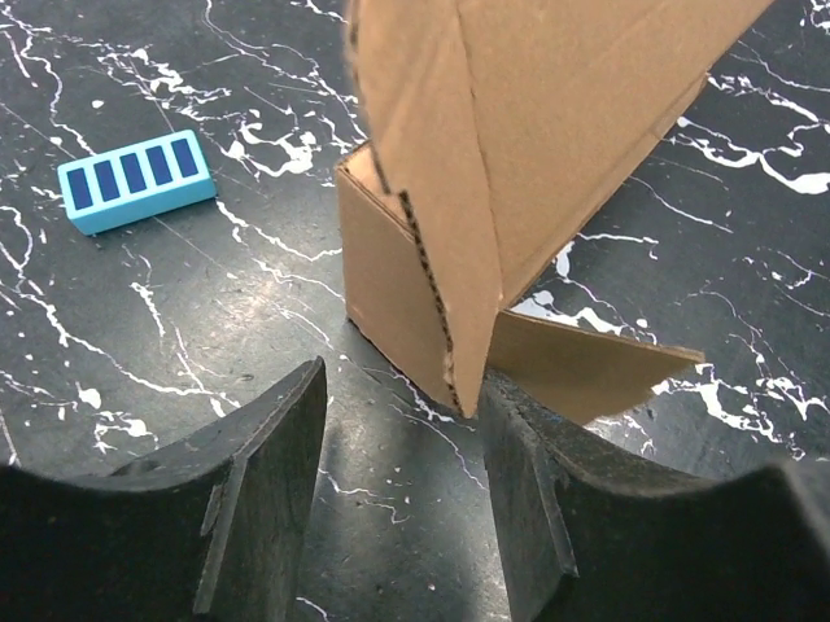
(1) depth check: moving the cardboard at column 514, row 113 to the small blue ribbed block at column 127, row 184, does it go closer to the camera or farther from it?
Solution: farther
(2) Relative to the small blue ribbed block at column 127, row 184, is the gripper on the right or the left in this photo?
Solution: right
(3) In which horizontal direction in the image should the gripper be moved to increase its clearance from the cardboard at column 514, row 113?
Solution: left
